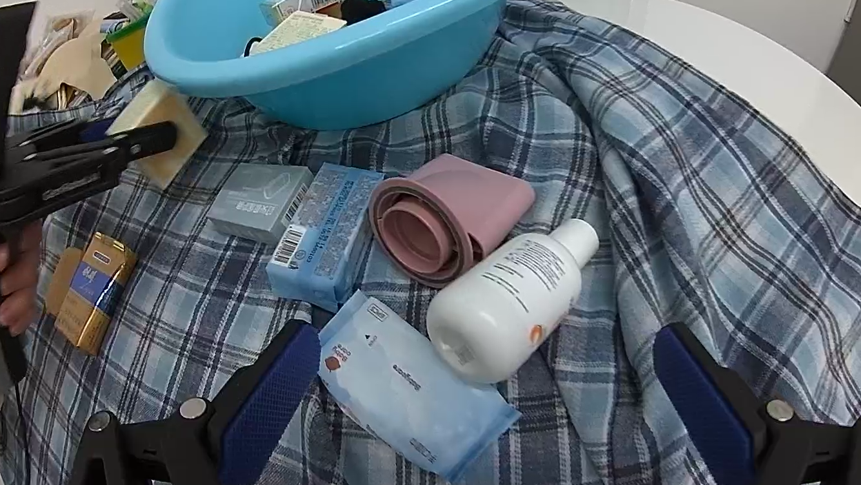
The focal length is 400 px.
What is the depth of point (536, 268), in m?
0.142
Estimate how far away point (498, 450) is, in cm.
14.3
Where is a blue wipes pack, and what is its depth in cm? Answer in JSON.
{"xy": [402, 384], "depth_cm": 14.4}
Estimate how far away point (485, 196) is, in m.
0.191
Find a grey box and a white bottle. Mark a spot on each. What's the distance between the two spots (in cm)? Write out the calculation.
Grey box: pixel (260, 200), depth ~ 20.3 cm
White bottle: pixel (518, 293), depth ~ 13.1 cm
Offset across the image ~ 14.5 cm
Depth offset = 20.3 - 13.1 = 7.2 cm
Distance = sqrt(offset across the image**2 + depth offset**2) = sqrt(14.5**2 + 7.2**2) = 16.2 cm
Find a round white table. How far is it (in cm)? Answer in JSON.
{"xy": [711, 29], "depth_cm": 35.7}
